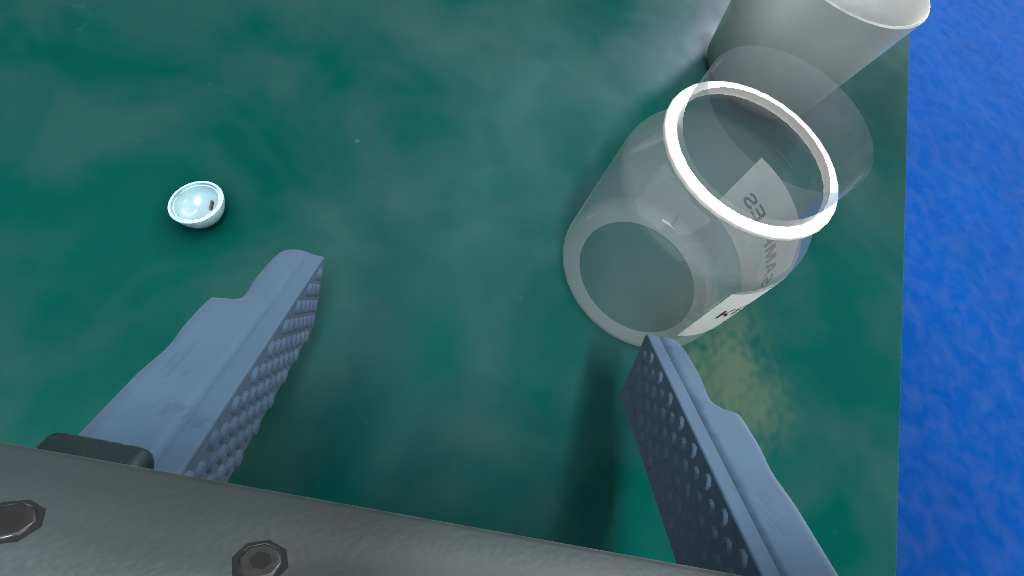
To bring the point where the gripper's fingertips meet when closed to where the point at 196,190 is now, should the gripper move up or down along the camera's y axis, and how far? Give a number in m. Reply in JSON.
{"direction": "up", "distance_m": 0.040}

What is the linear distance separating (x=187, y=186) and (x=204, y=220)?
1.5 cm

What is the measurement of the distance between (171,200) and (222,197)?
14 millimetres

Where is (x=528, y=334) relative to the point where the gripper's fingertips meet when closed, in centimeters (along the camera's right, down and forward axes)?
(1.3, 0.4, 4.0)

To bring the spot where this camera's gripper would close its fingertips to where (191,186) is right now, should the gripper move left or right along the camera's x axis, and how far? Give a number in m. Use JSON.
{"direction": "left", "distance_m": 0.088}

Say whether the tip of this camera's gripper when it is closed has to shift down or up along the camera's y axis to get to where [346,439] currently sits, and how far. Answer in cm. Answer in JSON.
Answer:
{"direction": "down", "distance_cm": 3.1}

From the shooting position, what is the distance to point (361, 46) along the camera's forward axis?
8.98 inches

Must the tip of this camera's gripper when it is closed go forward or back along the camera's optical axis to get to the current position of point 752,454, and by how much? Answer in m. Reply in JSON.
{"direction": "back", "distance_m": 0.037}

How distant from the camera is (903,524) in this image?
1.073m

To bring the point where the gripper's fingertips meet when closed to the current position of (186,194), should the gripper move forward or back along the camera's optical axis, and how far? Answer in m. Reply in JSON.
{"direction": "forward", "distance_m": 0.027}

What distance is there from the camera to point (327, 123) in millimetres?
208

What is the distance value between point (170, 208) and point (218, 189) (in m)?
0.014

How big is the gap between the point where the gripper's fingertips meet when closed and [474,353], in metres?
0.034

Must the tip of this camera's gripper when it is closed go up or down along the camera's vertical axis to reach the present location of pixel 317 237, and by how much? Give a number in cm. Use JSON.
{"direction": "up", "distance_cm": 2.6}

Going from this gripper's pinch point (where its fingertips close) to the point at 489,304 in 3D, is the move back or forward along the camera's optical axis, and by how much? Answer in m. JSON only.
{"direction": "forward", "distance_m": 0.041}

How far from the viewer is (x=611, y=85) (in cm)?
25.6

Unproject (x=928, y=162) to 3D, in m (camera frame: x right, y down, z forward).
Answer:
(1.103, -0.332, 1.589)

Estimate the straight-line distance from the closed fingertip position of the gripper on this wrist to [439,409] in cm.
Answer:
3.5

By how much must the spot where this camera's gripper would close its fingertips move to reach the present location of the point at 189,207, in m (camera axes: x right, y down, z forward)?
(-0.089, -0.035, 0.027)

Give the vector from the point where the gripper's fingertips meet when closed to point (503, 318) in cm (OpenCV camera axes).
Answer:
(0.5, -0.1, 4.0)
